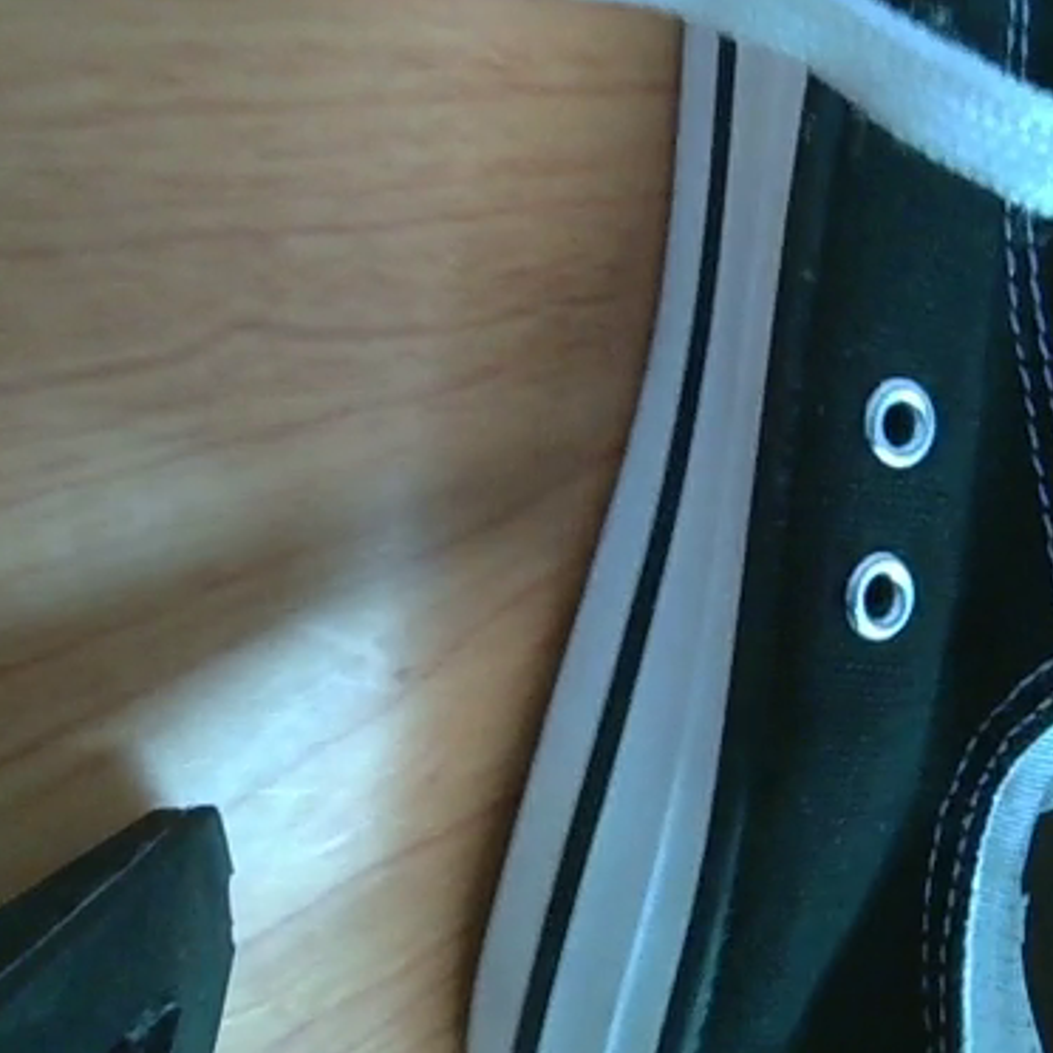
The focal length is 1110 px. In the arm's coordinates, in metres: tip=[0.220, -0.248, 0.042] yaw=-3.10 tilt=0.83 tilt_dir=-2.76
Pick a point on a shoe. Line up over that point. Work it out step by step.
Shoe: pixel (986, 437)
Where the gripper would land: (413, 764)
Offset right in the image ≈ 0.051 m
Offset up in the image ≈ 0.034 m
Image right, in the arm's axes = (cos(yaw), sin(yaw)) = (cos(-3.10), sin(-3.10)) = (-0.999, -0.042)
Image up, in the arm's axes = (-sin(yaw), cos(yaw)) = (0.042, -0.999)
Move = offset right × image right + offset up × image up = 0.051 × (-0.999, -0.042) + 0.034 × (0.042, -0.999) = (-0.050, -0.036) m
New position = tip + move = (0.220, -0.248) + (-0.050, -0.036) = (0.170, -0.284) m
Length of the move = √((-0.050)² + (-0.036)²) = 0.062 m
Already lined up (within 0.02 m)? 0.062 ≥ 0.02, so no
